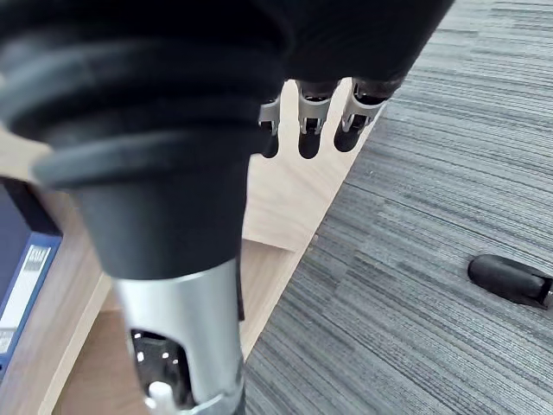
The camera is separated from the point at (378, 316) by 56.2 centimetres.
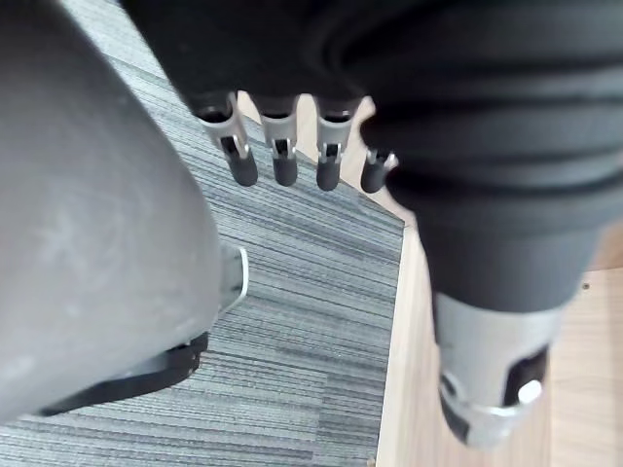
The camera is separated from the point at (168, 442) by 39.4 centimetres.
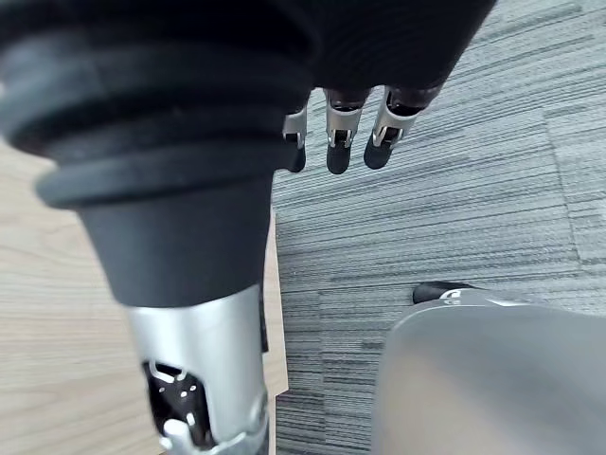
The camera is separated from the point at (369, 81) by 8.0 centimetres.
